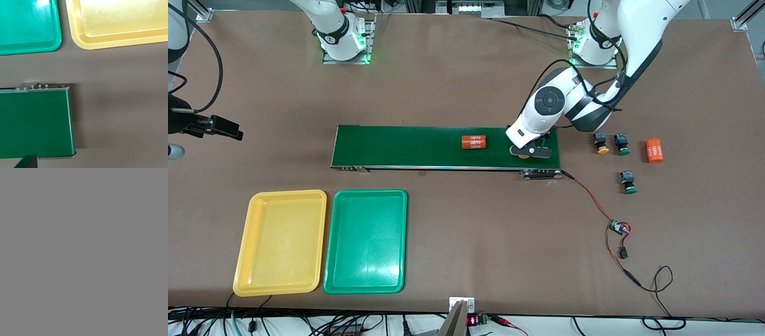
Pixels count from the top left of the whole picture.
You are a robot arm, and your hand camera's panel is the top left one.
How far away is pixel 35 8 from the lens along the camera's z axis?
1.688 ft

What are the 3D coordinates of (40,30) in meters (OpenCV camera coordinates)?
(-0.092, -0.118, 0.525)

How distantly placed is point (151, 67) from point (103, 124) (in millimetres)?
177

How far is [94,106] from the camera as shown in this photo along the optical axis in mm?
553

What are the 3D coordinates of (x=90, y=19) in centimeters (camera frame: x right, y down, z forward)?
(1.4, -14.0, 50.1)

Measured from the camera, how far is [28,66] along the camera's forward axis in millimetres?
552

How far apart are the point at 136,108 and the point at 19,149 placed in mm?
273

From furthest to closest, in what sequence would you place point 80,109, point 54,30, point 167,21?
point 80,109
point 54,30
point 167,21

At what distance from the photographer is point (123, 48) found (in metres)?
0.505

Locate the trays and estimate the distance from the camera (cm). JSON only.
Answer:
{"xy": [127, 38], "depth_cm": 47.9}

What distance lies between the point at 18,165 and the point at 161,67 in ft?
1.401

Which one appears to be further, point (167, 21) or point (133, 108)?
point (133, 108)

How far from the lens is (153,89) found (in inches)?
20.43

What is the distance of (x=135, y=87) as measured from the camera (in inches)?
20.66

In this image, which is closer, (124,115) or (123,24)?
(123,24)

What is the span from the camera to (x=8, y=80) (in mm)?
570

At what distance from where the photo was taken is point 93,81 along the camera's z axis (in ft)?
1.763

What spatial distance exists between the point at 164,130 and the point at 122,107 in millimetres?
119
